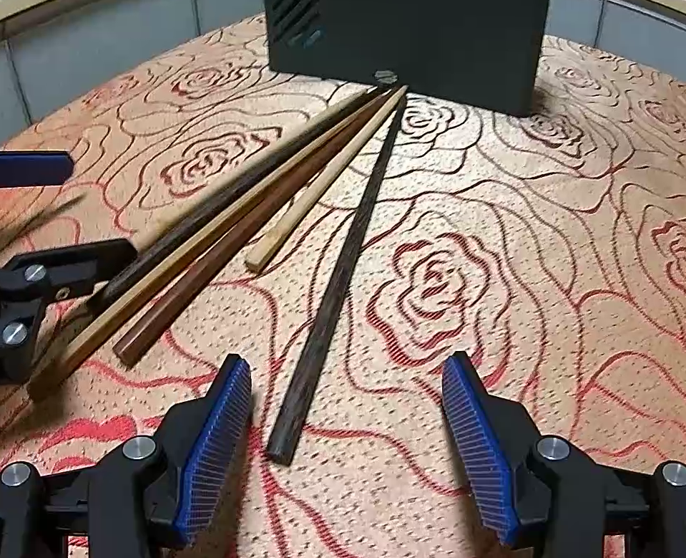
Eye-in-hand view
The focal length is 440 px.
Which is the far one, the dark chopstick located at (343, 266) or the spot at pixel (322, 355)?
the dark chopstick located at (343, 266)
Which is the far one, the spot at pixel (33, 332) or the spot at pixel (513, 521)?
the spot at pixel (33, 332)
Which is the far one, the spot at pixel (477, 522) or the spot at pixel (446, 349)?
the spot at pixel (446, 349)
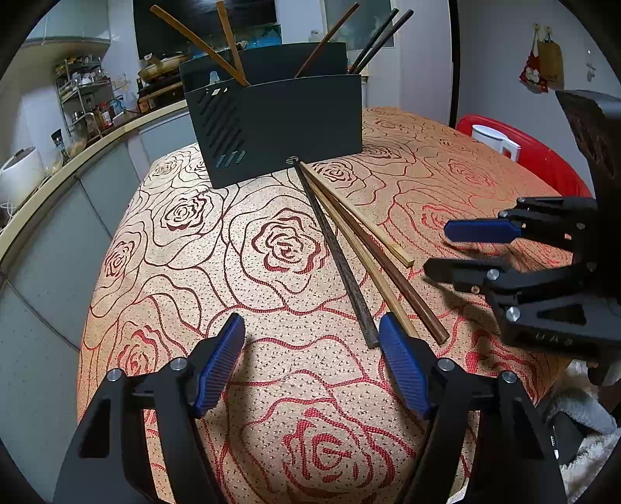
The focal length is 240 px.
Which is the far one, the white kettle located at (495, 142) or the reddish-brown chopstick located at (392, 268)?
the white kettle
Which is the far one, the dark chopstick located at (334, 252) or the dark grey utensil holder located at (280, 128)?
the dark grey utensil holder
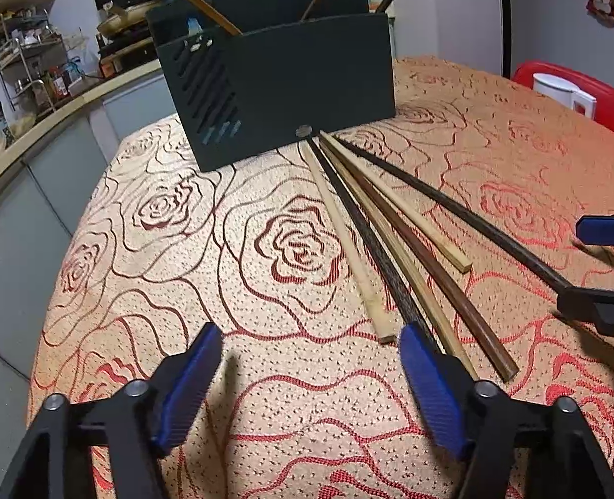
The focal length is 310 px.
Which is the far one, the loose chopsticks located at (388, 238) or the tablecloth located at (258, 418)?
the loose chopsticks
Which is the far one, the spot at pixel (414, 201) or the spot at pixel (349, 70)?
the spot at pixel (349, 70)
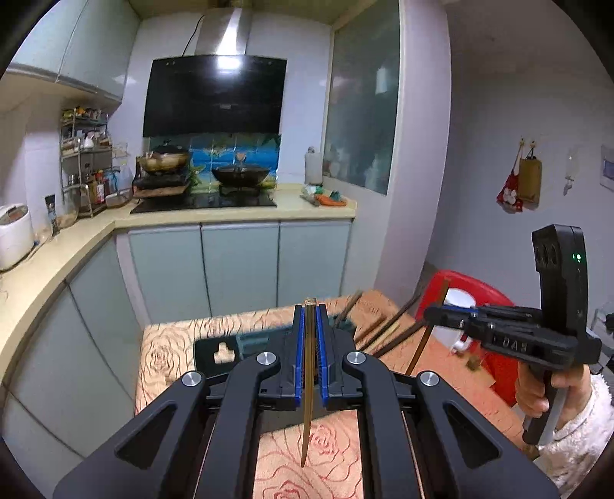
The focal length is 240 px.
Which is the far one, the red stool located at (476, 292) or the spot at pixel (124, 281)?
the spot at pixel (124, 281)
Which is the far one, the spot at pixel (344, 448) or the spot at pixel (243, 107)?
the spot at pixel (243, 107)
